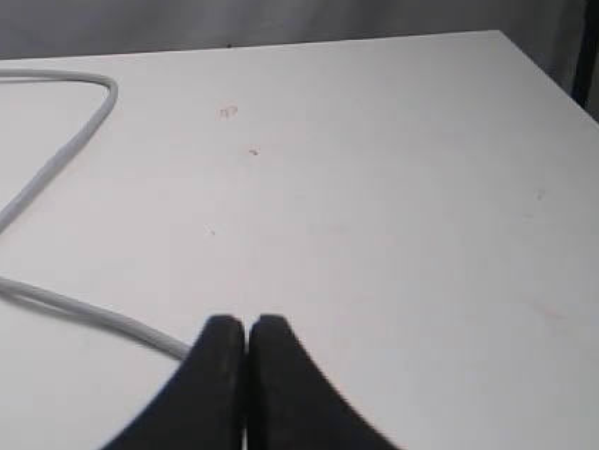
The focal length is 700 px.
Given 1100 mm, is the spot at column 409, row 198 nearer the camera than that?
yes
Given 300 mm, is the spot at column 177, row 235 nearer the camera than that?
no
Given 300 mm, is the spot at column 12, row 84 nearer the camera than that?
no
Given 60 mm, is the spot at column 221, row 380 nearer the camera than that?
no
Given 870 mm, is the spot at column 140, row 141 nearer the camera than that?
yes
